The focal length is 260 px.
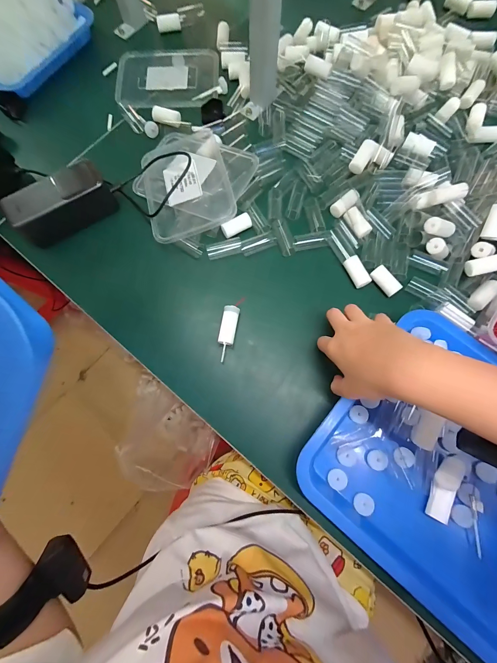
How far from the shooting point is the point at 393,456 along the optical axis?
11.98 inches

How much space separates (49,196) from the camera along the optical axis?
0.363 metres

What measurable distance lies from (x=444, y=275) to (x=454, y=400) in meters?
0.251

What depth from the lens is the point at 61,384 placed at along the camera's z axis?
104.2 centimetres

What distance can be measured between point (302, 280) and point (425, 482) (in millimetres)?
277

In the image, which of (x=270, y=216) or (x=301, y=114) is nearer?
(x=270, y=216)

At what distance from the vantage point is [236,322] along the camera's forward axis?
13.56 inches

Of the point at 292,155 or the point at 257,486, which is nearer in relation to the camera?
the point at 292,155

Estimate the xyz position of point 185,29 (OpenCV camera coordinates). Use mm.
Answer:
(-118, -567, 497)

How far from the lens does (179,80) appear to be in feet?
1.496

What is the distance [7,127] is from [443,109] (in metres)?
0.713

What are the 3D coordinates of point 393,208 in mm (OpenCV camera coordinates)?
(203, -172, 371)

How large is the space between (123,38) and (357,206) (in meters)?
0.552

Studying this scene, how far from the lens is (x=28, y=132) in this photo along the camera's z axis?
443mm

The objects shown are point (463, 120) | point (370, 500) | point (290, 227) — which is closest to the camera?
point (370, 500)

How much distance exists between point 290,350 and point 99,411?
106.7 centimetres

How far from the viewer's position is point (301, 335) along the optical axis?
0.348 meters

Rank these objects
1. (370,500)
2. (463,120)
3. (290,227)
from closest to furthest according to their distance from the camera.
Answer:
(370,500) → (290,227) → (463,120)

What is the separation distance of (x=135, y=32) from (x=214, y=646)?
35.21 inches

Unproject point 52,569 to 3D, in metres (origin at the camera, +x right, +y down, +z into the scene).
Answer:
(-0.224, 0.272, 0.303)

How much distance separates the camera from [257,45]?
36.2 cm

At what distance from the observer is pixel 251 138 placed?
419mm

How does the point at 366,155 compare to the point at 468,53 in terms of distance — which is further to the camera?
the point at 468,53
